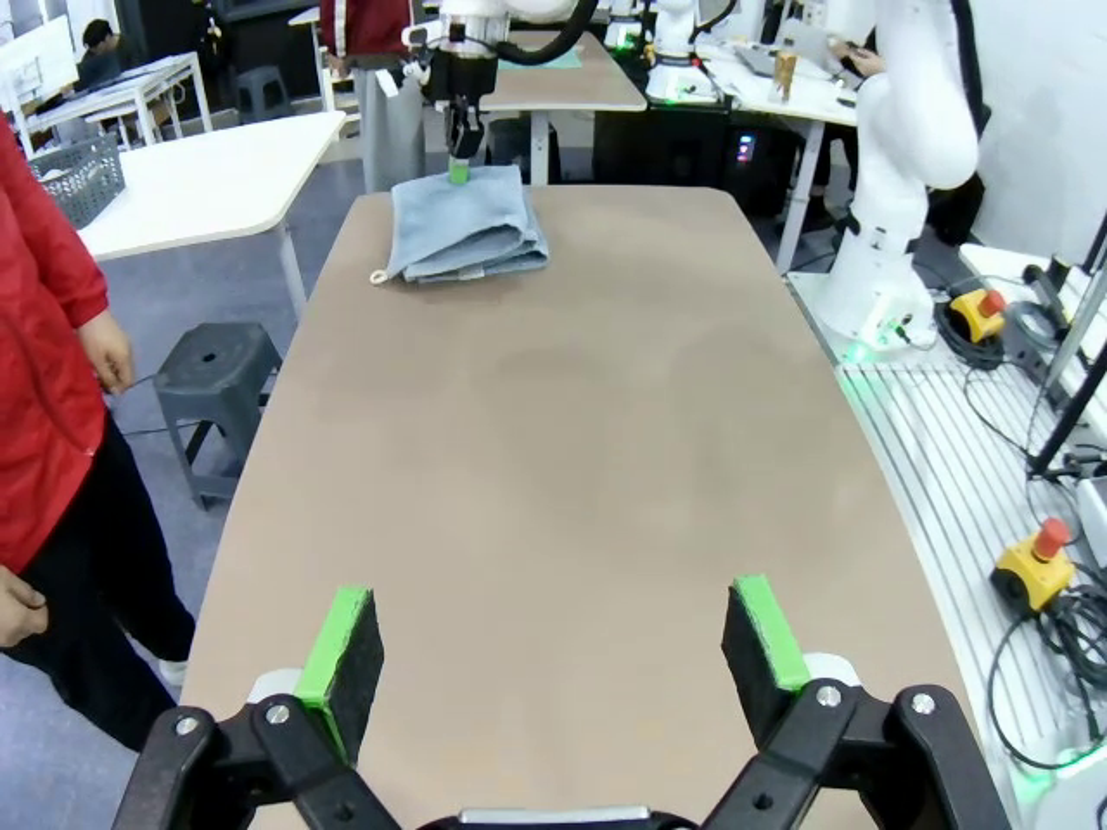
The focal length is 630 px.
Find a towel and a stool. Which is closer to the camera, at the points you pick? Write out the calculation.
Towel: pixel (474, 229), depth ≈ 74.0 cm
Stool: pixel (260, 87), depth ≈ 345.9 cm
Comparison: 74.0 < 345.9
Closer to the camera: towel
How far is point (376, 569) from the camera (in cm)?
47.1
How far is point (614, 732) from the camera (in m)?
0.384
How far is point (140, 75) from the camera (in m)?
2.746
